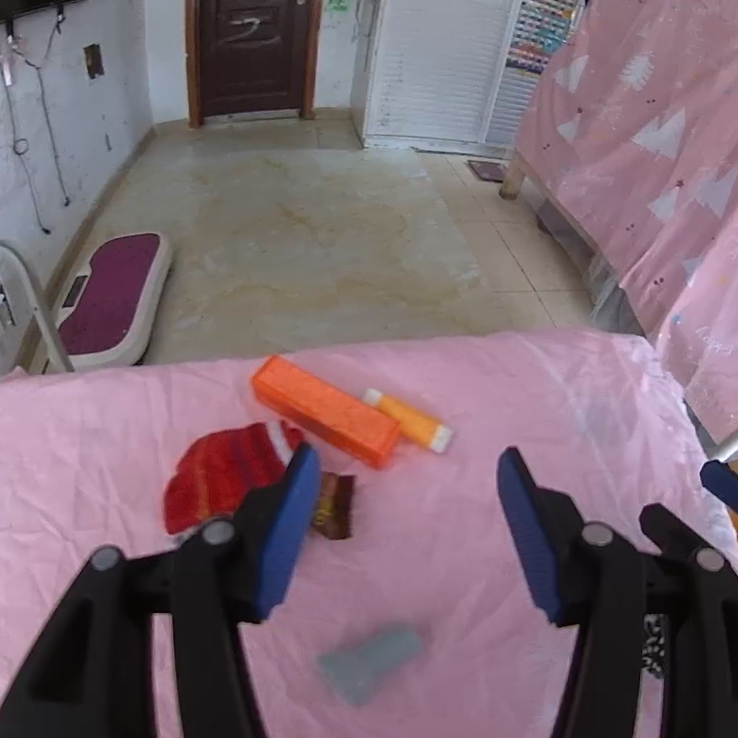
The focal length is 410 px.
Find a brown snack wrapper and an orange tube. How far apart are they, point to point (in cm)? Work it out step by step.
Brown snack wrapper: pixel (329, 522), depth ≈ 17.9 cm
Orange tube: pixel (421, 427), depth ≈ 23.1 cm
Difference in the image plane ≈ 5.9 cm
Depth difference = 23.1 − 17.9 = 5.2 cm
Distance = √(difference in the image plane² + depth difference²) = √(5.9² + 5.2²) = 7.9 cm
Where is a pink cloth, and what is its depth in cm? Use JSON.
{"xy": [71, 463], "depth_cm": 18.2}
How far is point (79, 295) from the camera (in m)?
1.023
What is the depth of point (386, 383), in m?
0.260
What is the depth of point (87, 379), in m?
0.218
